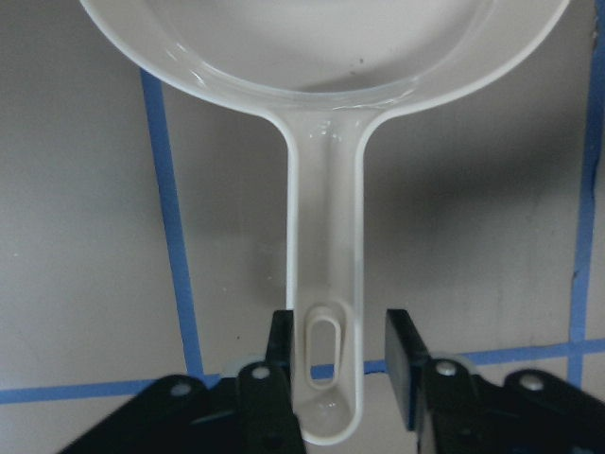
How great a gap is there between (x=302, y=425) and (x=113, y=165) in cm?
16.5

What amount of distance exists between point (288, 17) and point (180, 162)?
9.3cm

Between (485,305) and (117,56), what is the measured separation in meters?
0.248

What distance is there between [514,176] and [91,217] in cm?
23.7

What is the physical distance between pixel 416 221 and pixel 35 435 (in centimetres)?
26.6

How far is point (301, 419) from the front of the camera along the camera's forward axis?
16.8 cm

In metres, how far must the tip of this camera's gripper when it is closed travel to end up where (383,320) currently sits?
0.111

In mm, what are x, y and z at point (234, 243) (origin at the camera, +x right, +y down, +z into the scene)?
(-43, 10, 250)

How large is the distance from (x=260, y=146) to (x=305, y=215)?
78 mm

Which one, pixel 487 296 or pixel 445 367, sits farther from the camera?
pixel 487 296

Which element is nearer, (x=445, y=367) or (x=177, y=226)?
(x=445, y=367)

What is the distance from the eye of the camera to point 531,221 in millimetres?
255

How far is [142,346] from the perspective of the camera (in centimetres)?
26.1

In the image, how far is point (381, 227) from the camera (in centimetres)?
25.2

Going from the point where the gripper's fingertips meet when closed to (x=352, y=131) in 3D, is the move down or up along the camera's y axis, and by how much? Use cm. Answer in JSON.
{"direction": "up", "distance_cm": 7.5}

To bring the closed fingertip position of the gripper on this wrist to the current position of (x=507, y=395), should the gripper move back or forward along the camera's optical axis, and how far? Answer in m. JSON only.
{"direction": "back", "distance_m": 0.053}

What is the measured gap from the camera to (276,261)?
253 millimetres

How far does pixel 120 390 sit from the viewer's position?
0.877 feet

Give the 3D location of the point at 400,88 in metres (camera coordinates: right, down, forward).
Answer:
(0.044, -0.067, 0.215)

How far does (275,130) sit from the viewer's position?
237 mm

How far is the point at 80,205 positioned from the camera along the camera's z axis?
242 millimetres

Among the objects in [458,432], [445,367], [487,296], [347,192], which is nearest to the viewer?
[458,432]

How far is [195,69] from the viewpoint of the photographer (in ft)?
0.666

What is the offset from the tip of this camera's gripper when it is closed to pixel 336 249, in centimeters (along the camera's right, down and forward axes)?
(-0.1, -2.9, 1.8)

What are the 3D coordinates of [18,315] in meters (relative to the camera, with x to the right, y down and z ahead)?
(-0.168, 0.052, 0.254)

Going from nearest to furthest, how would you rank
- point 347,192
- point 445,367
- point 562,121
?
1. point 445,367
2. point 347,192
3. point 562,121

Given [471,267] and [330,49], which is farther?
[471,267]
